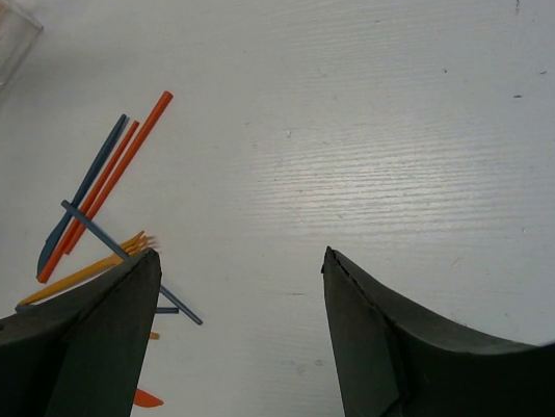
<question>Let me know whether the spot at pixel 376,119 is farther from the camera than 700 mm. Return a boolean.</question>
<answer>False</answer>
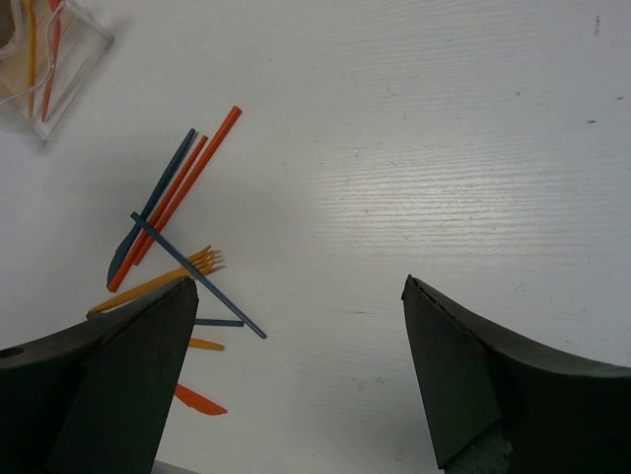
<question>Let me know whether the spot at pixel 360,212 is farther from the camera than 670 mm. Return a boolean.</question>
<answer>False</answer>
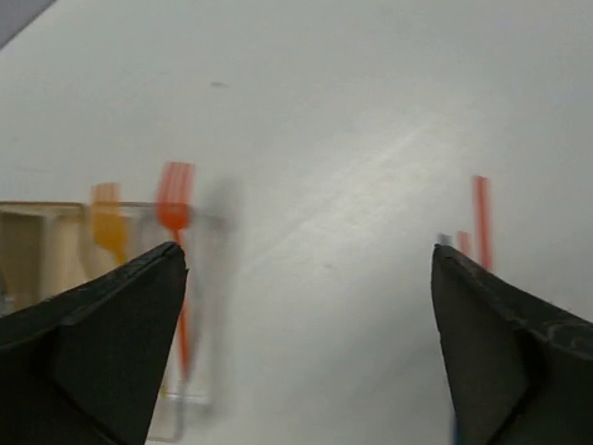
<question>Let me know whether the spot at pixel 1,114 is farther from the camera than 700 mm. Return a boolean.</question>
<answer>False</answer>
